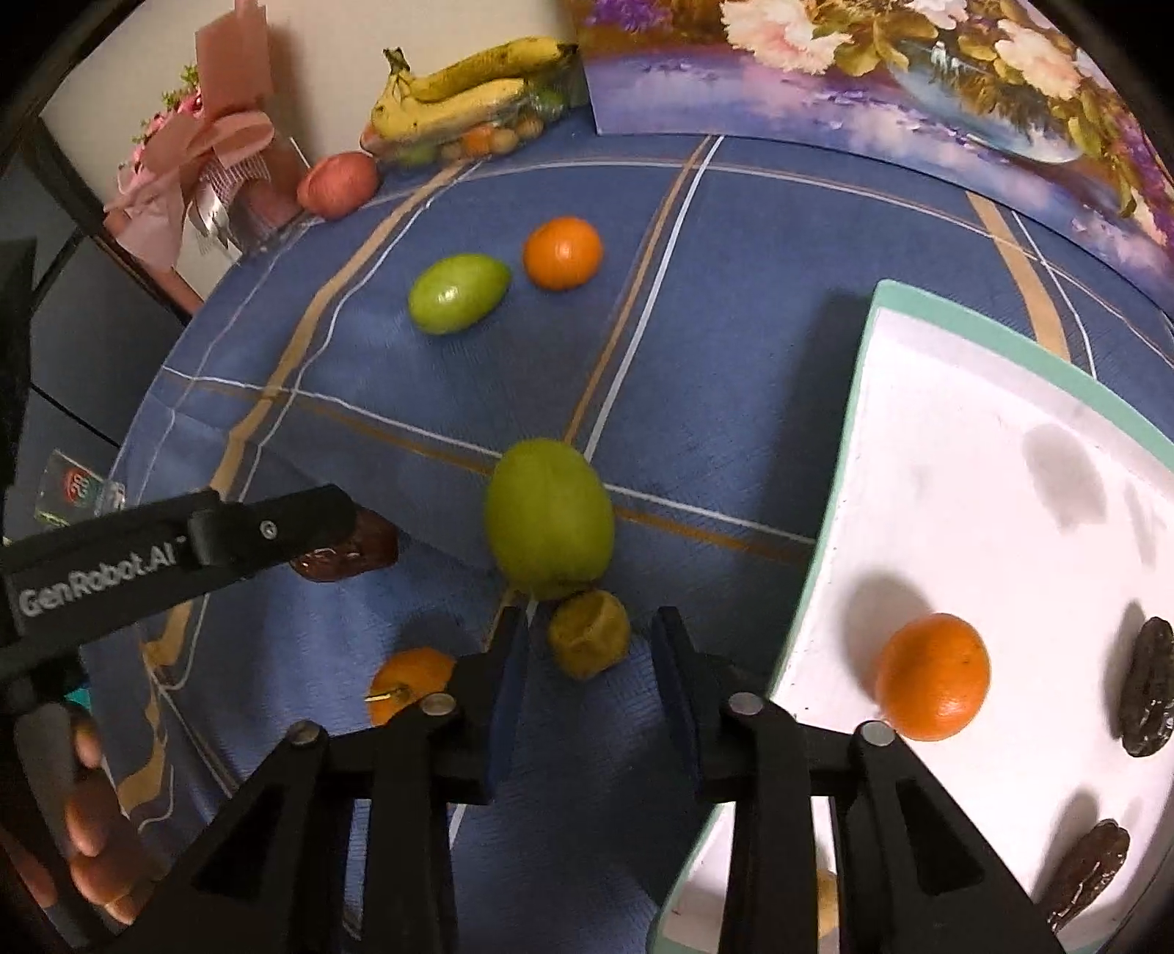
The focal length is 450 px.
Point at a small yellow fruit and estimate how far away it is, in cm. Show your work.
Location: (588, 630)
Endpoints: (552, 651), (626, 614)
Span in pixels = √((626 - 552)² + (651 - 614)²) = 83 px
True span ≈ 2.3 cm
Distance from the camera = focal length × true span / span in pixels = 450 × 2.3 / 83 = 12.5 cm
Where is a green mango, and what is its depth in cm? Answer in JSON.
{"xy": [454, 293], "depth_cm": 18.5}
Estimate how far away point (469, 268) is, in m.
0.186
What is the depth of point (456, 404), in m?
0.188
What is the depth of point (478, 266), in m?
0.187
